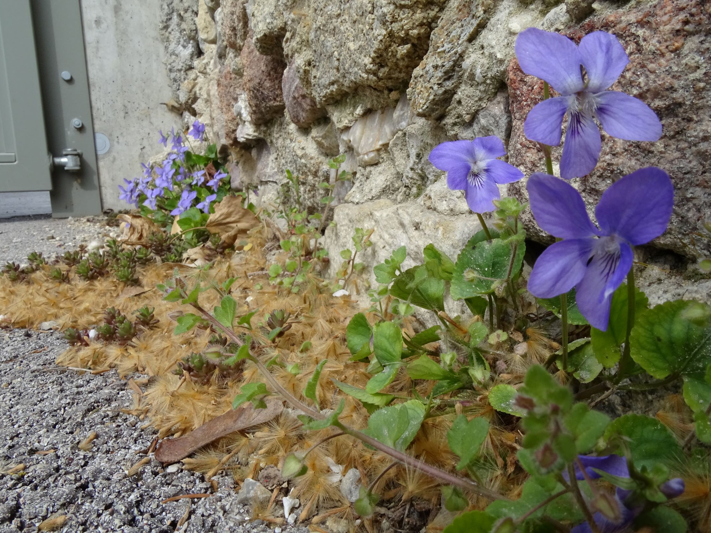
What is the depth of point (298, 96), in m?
0.280
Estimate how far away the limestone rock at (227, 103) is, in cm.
39.3
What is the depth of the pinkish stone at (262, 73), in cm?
32.1
